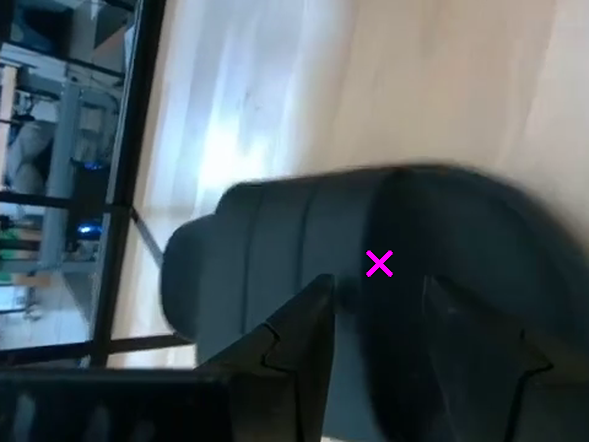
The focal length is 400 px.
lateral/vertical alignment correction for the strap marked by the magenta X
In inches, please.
Slide 0.1 in right and 0.3 in up.
